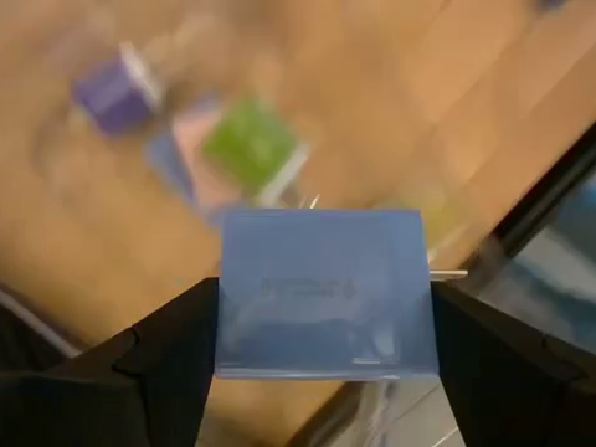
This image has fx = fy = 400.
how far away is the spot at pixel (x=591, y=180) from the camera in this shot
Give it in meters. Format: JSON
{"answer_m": 0.308}
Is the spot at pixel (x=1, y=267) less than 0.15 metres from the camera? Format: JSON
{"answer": false}
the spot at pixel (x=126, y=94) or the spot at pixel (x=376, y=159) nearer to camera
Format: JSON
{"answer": "spot at pixel (x=126, y=94)"}
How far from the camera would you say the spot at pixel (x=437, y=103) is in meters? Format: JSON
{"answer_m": 0.260}
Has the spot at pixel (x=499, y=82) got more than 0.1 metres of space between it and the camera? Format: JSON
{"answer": true}
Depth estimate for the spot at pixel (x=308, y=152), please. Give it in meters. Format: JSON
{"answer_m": 0.246}
